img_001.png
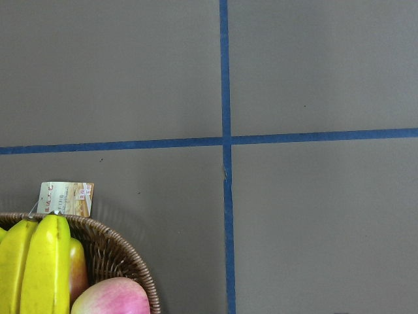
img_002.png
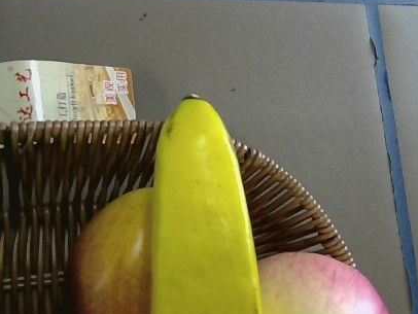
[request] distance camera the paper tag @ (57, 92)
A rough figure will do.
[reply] 23 cm
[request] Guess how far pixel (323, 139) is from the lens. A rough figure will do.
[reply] 30 cm
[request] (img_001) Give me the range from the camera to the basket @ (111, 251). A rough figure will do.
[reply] 35 cm
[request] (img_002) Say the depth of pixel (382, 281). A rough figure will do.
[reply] 30 cm
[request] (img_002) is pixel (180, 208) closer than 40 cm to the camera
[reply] yes
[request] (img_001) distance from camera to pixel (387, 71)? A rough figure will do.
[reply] 34 cm
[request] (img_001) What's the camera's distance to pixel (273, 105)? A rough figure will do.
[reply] 36 cm
